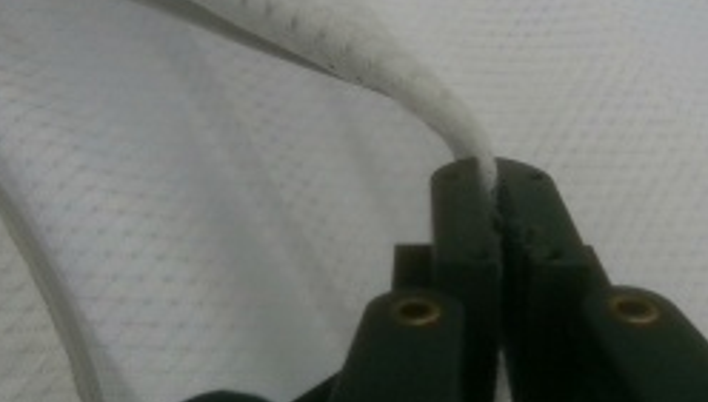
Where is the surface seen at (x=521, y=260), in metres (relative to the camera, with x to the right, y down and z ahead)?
(0.022, 0.008, 0.079)

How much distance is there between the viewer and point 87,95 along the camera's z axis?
0.646 ft

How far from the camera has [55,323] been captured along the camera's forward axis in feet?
0.573

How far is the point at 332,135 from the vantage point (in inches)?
8.12

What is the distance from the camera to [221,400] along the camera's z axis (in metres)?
0.063

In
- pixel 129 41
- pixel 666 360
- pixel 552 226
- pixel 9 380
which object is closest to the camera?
pixel 666 360

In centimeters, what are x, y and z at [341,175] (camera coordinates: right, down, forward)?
(-0.3, -0.8, 20.2)

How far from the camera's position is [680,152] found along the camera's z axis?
22.9 centimetres

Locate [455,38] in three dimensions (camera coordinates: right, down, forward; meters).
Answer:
(0.039, -0.061, 0.229)

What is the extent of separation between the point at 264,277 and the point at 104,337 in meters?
0.044

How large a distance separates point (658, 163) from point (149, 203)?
0.589 ft

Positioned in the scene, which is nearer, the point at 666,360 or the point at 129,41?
the point at 666,360

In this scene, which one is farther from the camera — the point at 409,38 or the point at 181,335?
the point at 409,38

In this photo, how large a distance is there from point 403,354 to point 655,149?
201mm

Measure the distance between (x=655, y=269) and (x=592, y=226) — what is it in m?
0.027

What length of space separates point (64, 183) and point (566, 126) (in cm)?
16.7

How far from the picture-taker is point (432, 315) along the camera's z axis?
0.072 meters

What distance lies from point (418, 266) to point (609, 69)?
18.6 centimetres

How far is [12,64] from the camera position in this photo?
0.642ft

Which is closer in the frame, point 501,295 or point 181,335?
point 501,295

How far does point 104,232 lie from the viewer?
184mm

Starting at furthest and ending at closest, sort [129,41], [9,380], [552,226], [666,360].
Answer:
[129,41], [9,380], [552,226], [666,360]

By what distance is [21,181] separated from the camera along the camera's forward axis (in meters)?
0.185
